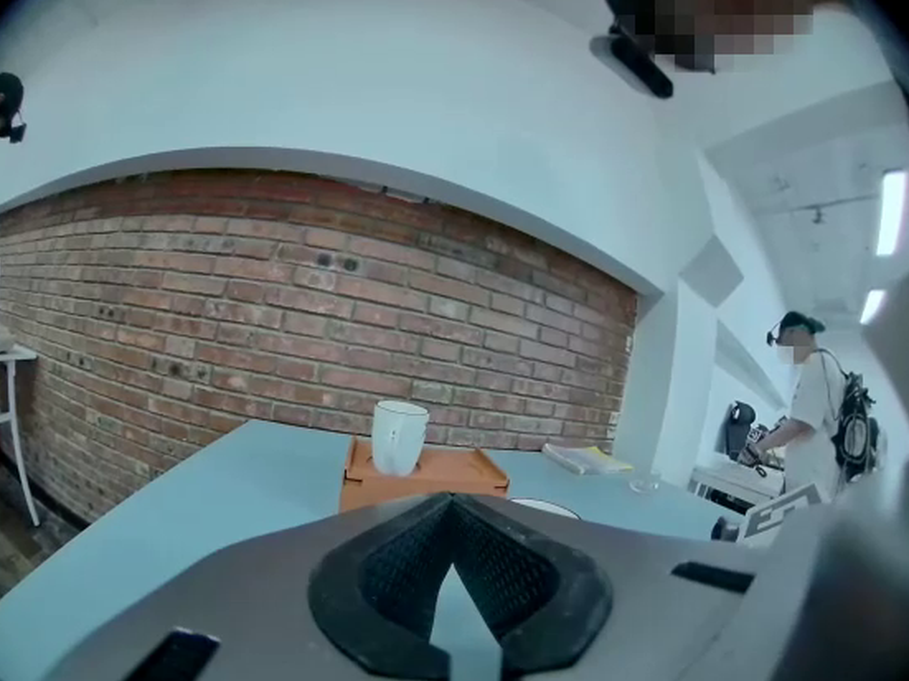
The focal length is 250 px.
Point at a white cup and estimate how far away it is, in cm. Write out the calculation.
Location: (400, 439)
Endpoints: (372, 433), (423, 442)
Size in pixels = √((423 − 372)² + (442 − 433)²) = 52 px
Actual size ≈ 6.7 cm
Distance from the camera = focal length × actual size ÷ size in pixels = 250 × 6.7 ÷ 52 = 32.2 cm
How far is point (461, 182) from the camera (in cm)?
50.6
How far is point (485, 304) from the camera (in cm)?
69.3
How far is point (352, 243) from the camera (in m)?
0.58
